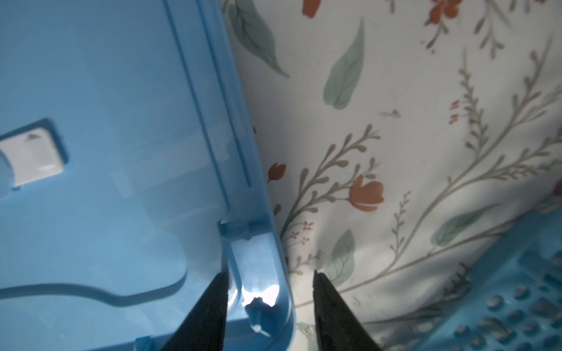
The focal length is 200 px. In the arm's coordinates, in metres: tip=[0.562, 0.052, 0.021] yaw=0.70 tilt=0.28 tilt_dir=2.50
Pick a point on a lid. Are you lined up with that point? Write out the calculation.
Lid: pixel (135, 211)
Going straight down, the gripper lands at: (269, 278)
Offset right in the picture: about -0.061 m
Offset up in the picture: about 0.033 m
Picture right, in the arm's axes = (cos(yaw), sin(yaw)) = (cos(0.70), sin(0.70)) = (0.765, 0.644)
Picture up, in the arm's axes = (-sin(yaw), cos(yaw)) = (-0.644, 0.765)
Move = offset right * picture right + offset up * picture up = -0.061 * (0.765, 0.644) + 0.033 * (-0.644, 0.765) = (-0.068, -0.014) m
New position = tip + move = (0.562, 0.052) + (-0.068, -0.014) = (0.494, 0.038) m
Distance to move = sqrt((-0.068)^2 + (-0.014)^2) = 0.069 m
Lined up (within 0.02 m)? 0.069 >= 0.02, so no
